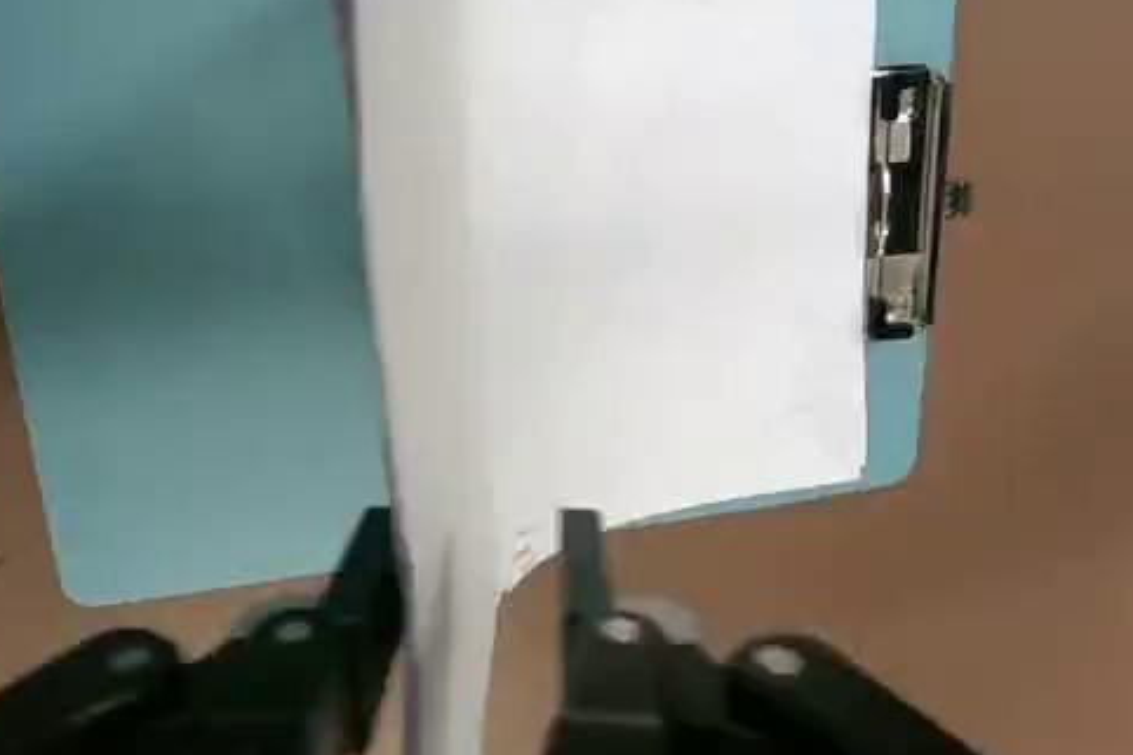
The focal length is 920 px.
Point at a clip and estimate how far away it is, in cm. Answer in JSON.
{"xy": [906, 201], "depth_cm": 32.1}
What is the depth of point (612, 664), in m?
0.102
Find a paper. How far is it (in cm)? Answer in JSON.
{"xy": [652, 201], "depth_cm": 30.4}
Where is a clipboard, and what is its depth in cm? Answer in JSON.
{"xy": [156, 224], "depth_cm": 27.3}
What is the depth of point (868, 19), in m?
0.303
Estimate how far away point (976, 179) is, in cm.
33.0
